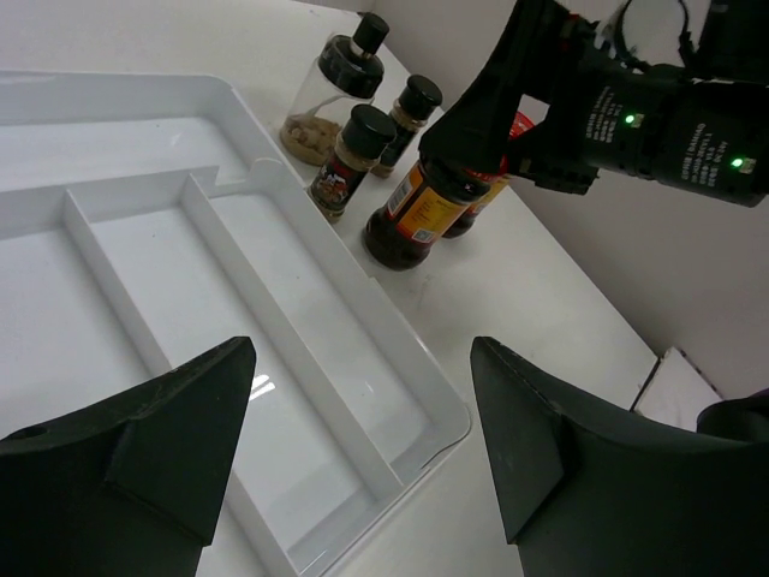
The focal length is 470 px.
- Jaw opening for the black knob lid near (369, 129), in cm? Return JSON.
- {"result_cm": 3.6}
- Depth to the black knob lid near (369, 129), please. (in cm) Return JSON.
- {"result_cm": 35.9}
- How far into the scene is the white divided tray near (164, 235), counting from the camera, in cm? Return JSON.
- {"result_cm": 33.1}
